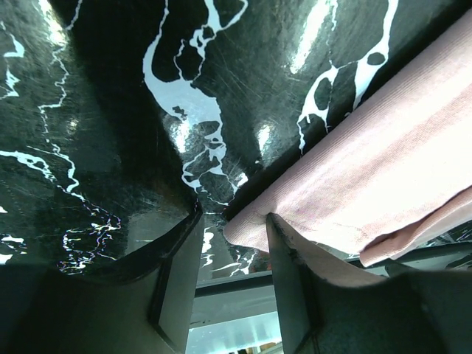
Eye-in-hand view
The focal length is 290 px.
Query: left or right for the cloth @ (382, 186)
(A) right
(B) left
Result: A
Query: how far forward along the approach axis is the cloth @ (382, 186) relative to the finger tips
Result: 14 mm
